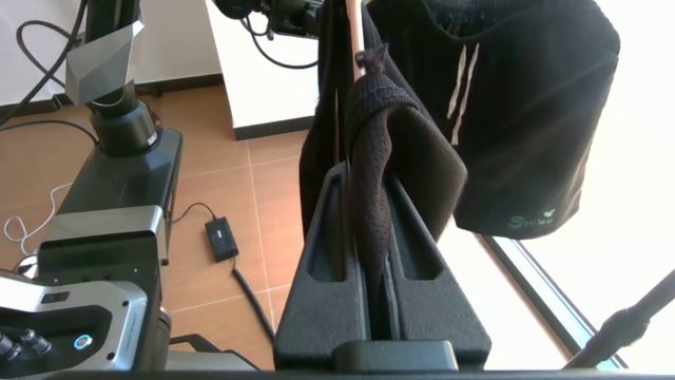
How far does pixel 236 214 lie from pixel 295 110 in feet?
2.70

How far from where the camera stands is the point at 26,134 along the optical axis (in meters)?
2.16

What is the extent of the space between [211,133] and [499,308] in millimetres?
1832

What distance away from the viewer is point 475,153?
0.65 meters

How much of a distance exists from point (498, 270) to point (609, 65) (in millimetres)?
1038

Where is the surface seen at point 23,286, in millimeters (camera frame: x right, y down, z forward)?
(-363, 111, 387)

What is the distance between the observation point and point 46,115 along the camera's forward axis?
7.651ft

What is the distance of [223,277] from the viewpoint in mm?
1371

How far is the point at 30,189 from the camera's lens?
1.78 metres

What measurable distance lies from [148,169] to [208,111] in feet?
6.38

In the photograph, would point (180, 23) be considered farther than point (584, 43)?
Yes

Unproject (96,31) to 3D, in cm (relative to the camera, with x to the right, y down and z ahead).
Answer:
(-31.1, -20.7, 43.2)

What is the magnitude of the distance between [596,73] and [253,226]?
53.67 inches

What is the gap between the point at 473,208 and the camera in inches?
28.90

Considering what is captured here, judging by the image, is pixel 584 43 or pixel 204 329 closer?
pixel 584 43

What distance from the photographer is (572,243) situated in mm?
1234

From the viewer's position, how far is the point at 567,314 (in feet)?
3.90

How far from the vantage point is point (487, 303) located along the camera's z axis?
1251 mm

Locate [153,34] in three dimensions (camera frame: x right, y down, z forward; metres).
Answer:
(-1.238, -1.060, 2.267)

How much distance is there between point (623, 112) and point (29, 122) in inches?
125.15

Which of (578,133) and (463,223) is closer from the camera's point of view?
(578,133)

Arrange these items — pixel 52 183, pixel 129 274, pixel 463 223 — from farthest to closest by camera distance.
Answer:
pixel 52 183
pixel 463 223
pixel 129 274

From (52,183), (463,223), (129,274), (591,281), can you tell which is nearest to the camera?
(129,274)
